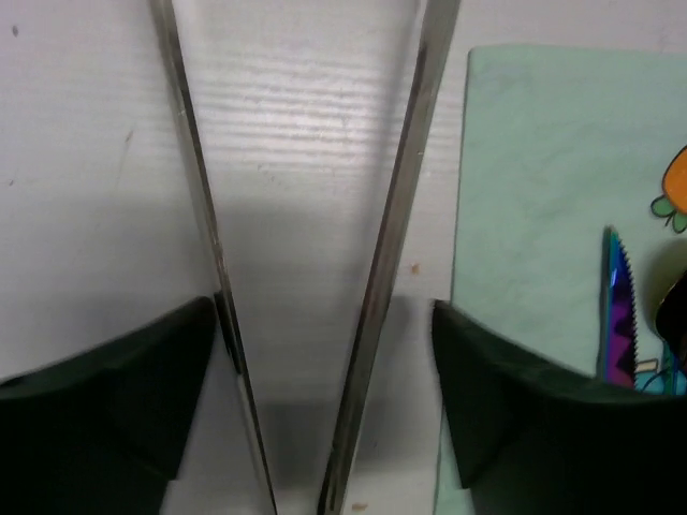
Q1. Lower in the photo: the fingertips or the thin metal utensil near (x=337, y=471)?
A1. the thin metal utensil near (x=337, y=471)

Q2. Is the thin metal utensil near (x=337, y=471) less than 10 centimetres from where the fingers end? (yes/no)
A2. yes

